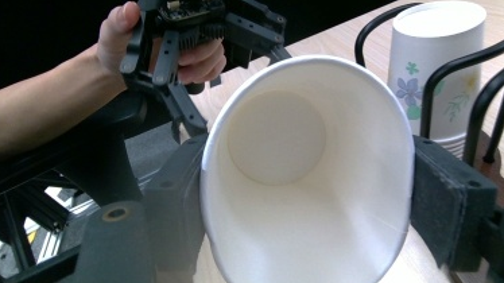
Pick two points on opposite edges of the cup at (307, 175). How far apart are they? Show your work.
Real span ≈ 6.0 cm
Opposite edges: (202, 175), (413, 175)
Apparent span = 413 - 202 = 211 px
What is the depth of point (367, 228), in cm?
9.6
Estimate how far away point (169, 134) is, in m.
1.694
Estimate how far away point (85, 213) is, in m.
1.361
